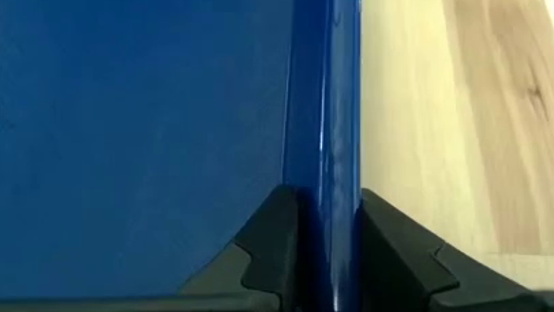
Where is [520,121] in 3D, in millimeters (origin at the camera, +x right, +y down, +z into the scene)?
(78, -11, 139)

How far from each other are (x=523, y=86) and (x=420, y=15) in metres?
0.042

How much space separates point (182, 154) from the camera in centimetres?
13.0

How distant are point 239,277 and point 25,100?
0.357ft

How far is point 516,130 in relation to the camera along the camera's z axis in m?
0.138

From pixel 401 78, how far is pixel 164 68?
0.077m

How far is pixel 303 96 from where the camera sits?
0.427 ft

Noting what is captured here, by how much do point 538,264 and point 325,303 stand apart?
2.84 inches

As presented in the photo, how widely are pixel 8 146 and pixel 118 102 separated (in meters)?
0.034

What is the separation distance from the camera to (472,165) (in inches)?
5.25

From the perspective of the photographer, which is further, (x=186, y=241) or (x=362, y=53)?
(x=362, y=53)

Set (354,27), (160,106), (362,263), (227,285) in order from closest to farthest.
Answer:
(227,285), (362,263), (354,27), (160,106)

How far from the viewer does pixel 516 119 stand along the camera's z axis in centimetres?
14.0

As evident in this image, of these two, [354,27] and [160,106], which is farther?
[160,106]

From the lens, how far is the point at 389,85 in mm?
143

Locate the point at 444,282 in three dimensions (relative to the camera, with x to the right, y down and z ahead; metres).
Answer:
(0.023, 0.018, 0.062)

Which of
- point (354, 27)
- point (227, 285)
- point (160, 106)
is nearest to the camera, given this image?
point (227, 285)

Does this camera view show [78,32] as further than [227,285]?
Yes

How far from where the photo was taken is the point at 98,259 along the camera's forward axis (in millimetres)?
120

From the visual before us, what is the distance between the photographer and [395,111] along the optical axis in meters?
0.140

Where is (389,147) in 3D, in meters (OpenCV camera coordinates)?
(0.034, -0.003, 0.135)

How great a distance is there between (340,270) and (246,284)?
32 mm

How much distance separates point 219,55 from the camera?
0.143 meters
